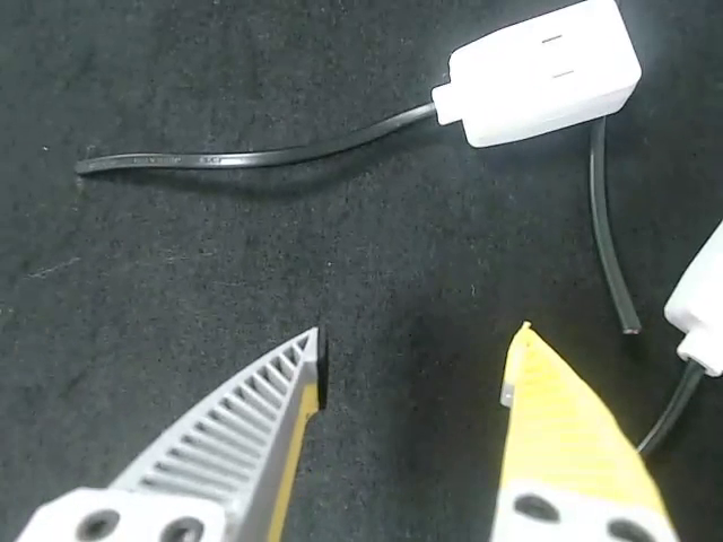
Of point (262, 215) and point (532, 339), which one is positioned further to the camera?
point (262, 215)

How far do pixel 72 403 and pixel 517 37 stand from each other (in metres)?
0.182

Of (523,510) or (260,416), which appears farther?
(260,416)

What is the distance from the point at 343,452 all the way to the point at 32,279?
0.123m

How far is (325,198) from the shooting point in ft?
0.566

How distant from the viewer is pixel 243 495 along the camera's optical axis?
0.262 ft

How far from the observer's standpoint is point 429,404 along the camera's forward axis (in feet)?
0.514

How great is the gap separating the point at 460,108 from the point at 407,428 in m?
0.098

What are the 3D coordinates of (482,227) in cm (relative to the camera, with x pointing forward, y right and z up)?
(16.5, 4.3, 1.2)

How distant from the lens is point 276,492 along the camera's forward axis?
0.092m

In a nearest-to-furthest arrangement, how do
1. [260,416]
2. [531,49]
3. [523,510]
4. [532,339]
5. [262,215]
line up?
[523,510] → [260,416] → [532,339] → [531,49] → [262,215]

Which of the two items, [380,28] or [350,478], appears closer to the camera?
[350,478]

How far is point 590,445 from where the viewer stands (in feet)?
0.292

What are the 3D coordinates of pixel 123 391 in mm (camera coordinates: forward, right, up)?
(169, -74, -41)

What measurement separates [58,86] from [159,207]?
0.213ft

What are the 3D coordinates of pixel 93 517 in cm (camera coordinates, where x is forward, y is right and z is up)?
(7.1, -3.6, -3.5)

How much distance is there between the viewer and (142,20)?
0.193m

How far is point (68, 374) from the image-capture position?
0.172m

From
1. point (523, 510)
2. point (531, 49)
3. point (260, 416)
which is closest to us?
point (523, 510)

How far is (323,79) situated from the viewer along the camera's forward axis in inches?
7.11

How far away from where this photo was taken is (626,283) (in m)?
0.157

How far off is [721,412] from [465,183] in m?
0.099

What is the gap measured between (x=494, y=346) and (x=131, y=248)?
0.125 meters
